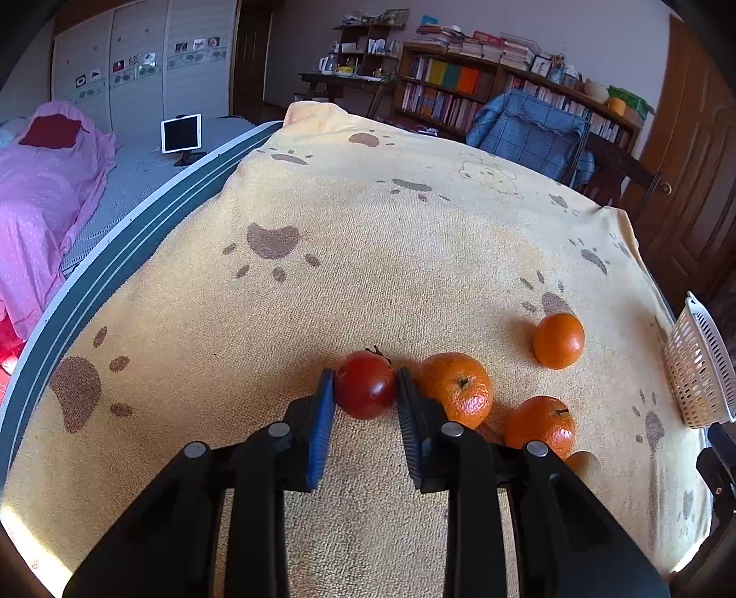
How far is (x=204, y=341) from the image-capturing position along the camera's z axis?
0.443 ft

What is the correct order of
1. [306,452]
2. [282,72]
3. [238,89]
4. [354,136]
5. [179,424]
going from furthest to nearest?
[282,72] > [238,89] > [354,136] > [179,424] > [306,452]

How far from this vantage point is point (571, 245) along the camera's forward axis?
270 millimetres

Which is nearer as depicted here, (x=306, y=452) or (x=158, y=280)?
(x=306, y=452)

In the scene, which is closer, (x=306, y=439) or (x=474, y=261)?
(x=306, y=439)

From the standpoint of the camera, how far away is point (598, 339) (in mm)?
187

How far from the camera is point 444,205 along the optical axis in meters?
0.245

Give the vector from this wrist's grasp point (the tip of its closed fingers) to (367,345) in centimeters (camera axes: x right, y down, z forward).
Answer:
(0.1, -1.2, 2.3)

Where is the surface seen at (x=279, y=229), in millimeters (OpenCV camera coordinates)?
(-65, -56, 203)

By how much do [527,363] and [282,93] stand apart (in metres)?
4.867

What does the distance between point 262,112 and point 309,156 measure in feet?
14.232

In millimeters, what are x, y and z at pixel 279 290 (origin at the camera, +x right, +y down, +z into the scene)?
(-53, -8, 167)

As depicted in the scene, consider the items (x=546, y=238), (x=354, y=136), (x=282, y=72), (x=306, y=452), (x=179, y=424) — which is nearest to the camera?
(x=306, y=452)

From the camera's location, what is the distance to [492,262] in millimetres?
215

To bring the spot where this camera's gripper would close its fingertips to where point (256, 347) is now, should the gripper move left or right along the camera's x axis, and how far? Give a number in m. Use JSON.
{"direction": "left", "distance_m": 0.057}

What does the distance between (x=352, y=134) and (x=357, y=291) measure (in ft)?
0.967

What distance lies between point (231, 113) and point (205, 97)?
441 mm

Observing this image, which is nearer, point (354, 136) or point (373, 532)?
point (373, 532)

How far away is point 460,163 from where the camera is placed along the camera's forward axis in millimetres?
350

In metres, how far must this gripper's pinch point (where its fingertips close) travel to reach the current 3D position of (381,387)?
0.021

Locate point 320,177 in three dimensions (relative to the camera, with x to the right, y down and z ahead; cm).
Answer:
(-4.5, -12.6, 26.1)

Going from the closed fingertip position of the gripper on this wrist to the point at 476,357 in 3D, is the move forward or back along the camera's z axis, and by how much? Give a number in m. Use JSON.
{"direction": "forward", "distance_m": 0.028}

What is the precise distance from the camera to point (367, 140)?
0.348 metres

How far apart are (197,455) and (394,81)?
2299mm

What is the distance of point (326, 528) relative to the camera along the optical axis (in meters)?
0.089

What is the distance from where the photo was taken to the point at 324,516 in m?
0.093

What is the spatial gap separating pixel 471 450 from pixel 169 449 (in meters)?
0.125
